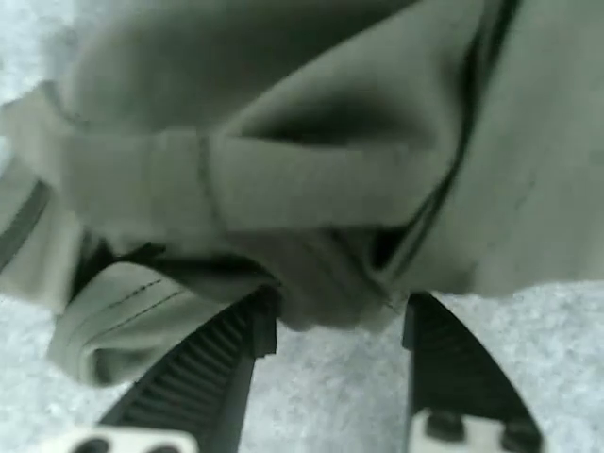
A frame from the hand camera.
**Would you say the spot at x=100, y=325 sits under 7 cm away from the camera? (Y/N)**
N

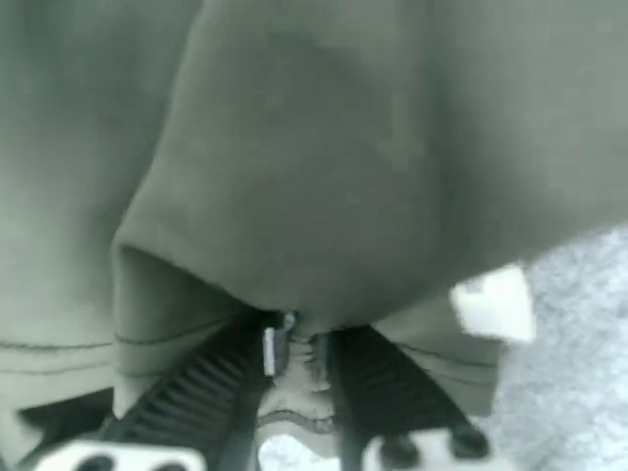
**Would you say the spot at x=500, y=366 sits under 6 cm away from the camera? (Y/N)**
N

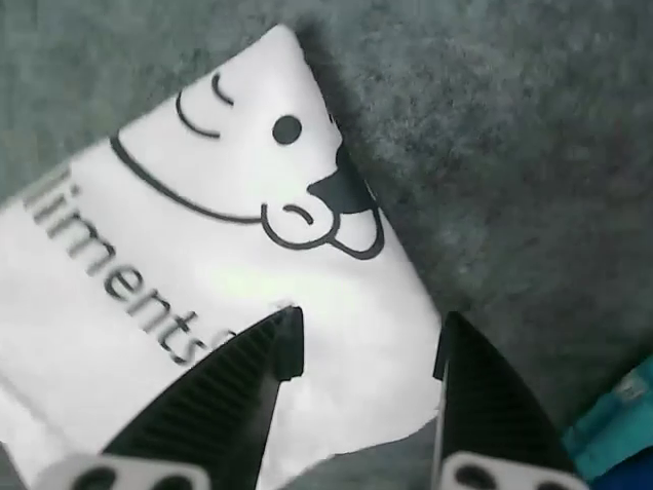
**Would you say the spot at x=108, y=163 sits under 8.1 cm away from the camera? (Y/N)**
N

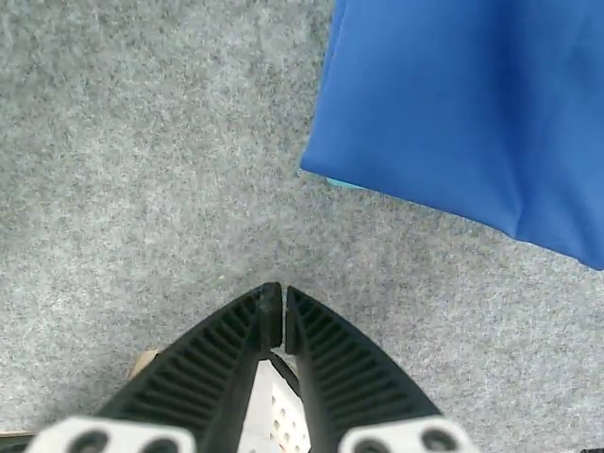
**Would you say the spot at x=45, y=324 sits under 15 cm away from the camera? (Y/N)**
N

